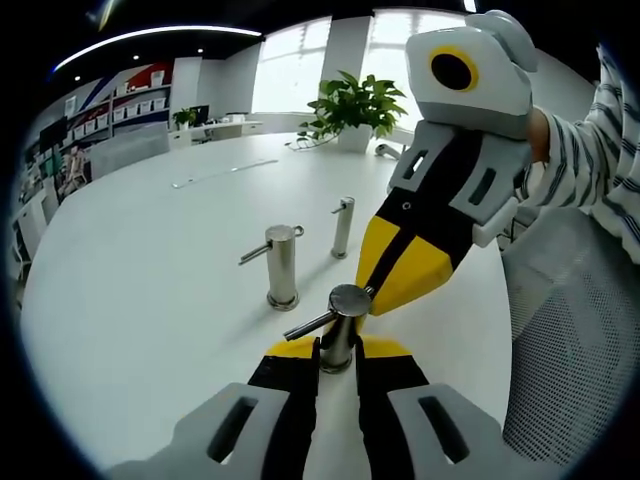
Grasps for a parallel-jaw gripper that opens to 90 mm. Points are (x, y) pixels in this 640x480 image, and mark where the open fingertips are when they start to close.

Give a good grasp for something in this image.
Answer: [[236, 262], [324, 280]]

